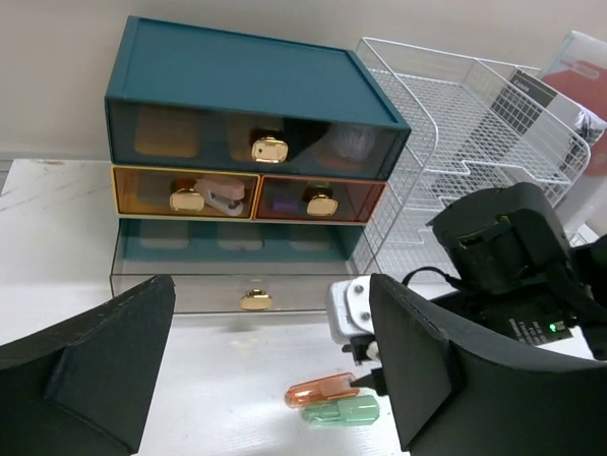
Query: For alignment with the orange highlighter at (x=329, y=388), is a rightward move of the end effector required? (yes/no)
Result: Yes
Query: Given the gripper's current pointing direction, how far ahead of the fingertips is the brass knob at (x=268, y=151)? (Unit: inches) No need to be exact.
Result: Roughly 10 inches.
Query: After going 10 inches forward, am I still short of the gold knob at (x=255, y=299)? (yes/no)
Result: No
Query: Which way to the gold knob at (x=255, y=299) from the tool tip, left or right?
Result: Confirmed: left.
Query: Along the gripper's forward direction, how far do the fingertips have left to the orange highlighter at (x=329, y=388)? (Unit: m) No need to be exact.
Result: Estimated 0.07 metres.
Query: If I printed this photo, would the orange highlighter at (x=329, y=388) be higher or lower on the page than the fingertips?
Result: The orange highlighter at (x=329, y=388) is lower in the photo.
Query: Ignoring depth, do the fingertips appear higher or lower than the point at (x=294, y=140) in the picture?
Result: The fingertips are lower in the picture.
